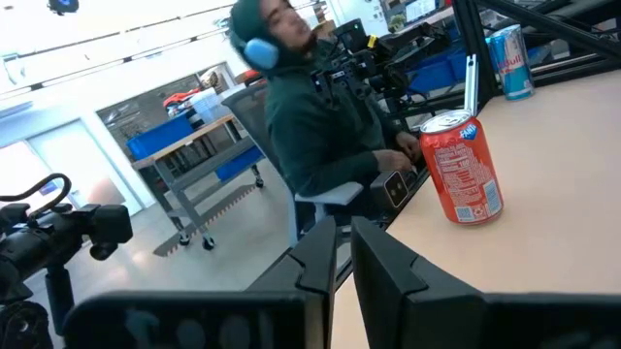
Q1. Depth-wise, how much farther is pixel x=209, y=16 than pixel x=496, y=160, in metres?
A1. Roughly 4.105 m

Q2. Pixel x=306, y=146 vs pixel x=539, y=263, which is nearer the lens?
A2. Pixel x=539, y=263

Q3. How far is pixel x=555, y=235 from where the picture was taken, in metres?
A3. Roughly 0.285 m

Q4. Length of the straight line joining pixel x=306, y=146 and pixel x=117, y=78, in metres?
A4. Roughly 4.405 m

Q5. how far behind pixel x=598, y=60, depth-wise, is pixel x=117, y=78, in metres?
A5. Roughly 3.449 m

